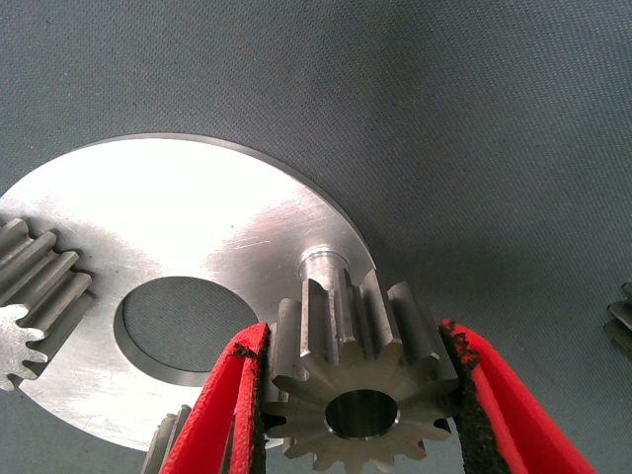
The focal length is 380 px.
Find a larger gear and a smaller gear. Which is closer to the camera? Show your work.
Larger gear: pixel (362, 375), depth ≈ 7.3 cm
Smaller gear: pixel (44, 300), depth ≈ 10.3 cm
Compare the depths: 7.3 < 10.3
Closer: larger gear
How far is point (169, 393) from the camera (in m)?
0.148
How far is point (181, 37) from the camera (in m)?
0.099
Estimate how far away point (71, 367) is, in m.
0.139
